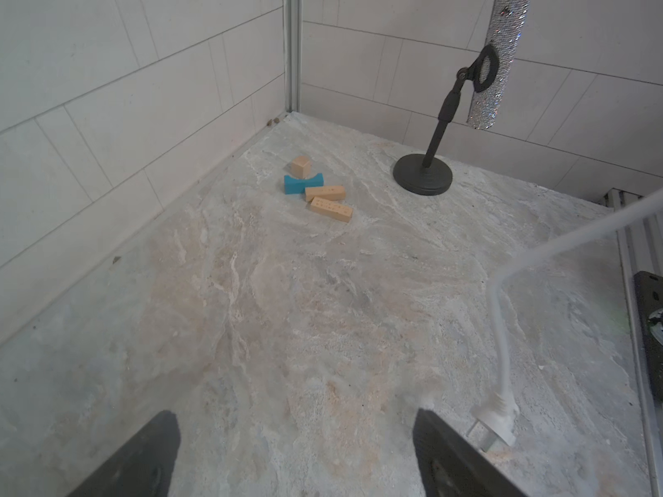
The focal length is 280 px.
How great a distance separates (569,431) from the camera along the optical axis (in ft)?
1.118

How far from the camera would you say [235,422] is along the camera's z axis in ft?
0.966

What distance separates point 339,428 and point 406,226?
0.331 metres

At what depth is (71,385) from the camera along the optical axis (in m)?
0.291

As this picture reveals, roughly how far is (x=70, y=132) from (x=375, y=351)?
479 mm

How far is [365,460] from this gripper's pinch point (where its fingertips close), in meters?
0.257

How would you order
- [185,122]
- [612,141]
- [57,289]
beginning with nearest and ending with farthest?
[57,289]
[185,122]
[612,141]

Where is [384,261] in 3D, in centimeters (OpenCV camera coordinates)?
(8.1, 2.1, 46.2)

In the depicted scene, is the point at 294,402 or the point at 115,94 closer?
the point at 294,402

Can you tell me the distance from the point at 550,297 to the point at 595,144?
347 mm

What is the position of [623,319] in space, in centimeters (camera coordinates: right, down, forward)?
(40.9, 9.6, 44.6)

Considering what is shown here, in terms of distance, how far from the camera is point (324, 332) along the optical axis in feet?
1.227

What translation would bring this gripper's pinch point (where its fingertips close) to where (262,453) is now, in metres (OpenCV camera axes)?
(-0.062, 0.150, 0.189)

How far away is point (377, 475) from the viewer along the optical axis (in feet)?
0.937

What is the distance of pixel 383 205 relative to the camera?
1.798ft

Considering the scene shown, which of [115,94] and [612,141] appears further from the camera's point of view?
[612,141]

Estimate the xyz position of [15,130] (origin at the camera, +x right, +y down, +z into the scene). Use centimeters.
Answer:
(-36.1, -12.8, 28.1)

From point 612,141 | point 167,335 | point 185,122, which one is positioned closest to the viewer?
point 167,335

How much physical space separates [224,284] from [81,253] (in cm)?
23.0

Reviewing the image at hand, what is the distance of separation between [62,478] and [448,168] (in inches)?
28.89

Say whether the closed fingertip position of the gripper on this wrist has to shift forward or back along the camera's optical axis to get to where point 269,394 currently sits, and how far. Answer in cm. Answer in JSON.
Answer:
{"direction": "forward", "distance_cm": 22.5}

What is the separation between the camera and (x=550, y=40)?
0.544 metres

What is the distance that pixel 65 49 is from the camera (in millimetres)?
301

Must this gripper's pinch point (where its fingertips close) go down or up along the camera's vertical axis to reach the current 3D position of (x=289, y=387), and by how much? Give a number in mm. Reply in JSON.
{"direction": "down", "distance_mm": 103}

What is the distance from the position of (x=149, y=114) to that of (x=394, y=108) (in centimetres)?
53.1

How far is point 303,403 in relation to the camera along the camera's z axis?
31.7 cm

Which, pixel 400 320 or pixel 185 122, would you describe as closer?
pixel 400 320
